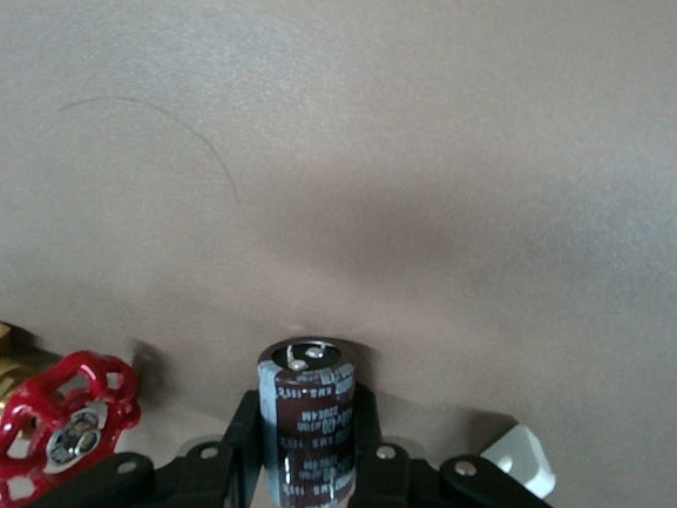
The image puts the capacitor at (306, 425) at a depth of 13 cm.
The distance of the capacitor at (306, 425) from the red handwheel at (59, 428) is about 7 cm.
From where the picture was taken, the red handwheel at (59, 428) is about 13 cm away.
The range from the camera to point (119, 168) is 15 cm.
